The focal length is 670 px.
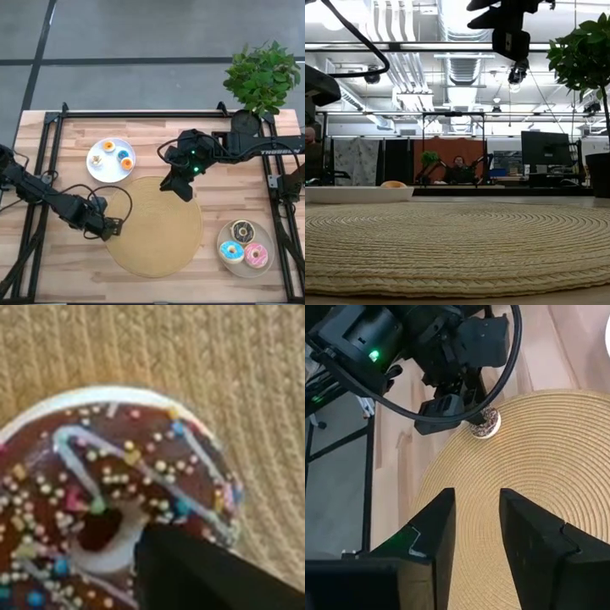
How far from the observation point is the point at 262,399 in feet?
0.44

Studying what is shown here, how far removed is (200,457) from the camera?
0.355 ft

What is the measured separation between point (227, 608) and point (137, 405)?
3.7cm

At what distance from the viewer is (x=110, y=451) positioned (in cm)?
10.1

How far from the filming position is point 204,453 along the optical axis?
109 millimetres

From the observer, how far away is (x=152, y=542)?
10.0cm

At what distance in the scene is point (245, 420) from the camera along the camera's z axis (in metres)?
0.13

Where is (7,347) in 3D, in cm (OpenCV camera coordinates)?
(-2.3, -1.8, 10.6)

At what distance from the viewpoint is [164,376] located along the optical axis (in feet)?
0.40

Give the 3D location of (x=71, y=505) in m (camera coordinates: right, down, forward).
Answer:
(-0.012, 0.007, 0.101)

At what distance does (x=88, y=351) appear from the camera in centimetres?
11.3

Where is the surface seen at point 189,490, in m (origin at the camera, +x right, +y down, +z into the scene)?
(0.005, 0.005, 0.107)

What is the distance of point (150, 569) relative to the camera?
0.330 feet

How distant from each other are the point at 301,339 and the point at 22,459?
0.06 meters
